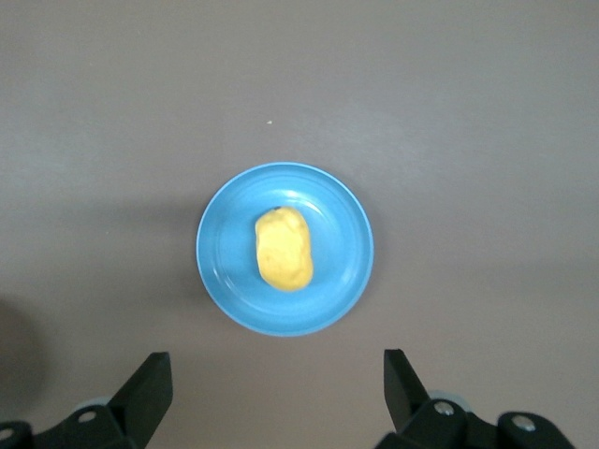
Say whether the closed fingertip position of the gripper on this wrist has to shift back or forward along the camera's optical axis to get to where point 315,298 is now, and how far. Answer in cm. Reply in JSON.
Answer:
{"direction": "forward", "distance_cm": 26.1}

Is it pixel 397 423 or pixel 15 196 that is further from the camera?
pixel 15 196

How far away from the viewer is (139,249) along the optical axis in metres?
0.427

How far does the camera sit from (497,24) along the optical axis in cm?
39.4

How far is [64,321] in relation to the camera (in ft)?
1.440

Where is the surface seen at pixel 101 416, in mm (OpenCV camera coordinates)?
(-58, 55, 103)

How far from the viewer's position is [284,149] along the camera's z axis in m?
0.412

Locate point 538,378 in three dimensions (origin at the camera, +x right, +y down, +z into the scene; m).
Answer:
(0.294, 0.190, 0.446)

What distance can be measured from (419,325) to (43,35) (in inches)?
21.39

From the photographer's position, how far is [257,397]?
450 mm

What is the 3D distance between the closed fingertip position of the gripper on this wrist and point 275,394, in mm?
324

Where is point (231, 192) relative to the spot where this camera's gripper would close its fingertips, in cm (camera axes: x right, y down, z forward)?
(-6.6, -9.7, 23.5)

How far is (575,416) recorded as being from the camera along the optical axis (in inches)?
17.78

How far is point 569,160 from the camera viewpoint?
412 mm

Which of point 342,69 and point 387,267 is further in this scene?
point 387,267

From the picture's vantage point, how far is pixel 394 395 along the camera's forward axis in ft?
0.435

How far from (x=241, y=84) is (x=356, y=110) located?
0.131 metres

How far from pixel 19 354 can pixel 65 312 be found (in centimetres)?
8.2

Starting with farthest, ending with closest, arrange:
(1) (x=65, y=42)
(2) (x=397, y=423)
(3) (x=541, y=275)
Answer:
(3) (x=541, y=275) → (1) (x=65, y=42) → (2) (x=397, y=423)

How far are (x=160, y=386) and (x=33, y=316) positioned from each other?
0.409 metres

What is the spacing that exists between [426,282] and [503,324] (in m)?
0.110

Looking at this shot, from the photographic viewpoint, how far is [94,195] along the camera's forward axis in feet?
1.376

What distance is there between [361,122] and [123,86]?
0.890 feet

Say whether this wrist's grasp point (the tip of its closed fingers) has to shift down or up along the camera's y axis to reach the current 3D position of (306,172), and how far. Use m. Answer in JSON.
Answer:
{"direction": "up", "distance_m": 0.118}

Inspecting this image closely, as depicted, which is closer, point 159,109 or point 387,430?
point 159,109

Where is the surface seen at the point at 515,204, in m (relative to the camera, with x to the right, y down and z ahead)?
(0.249, -0.025, 0.419)

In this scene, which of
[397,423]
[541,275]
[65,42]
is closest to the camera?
[397,423]
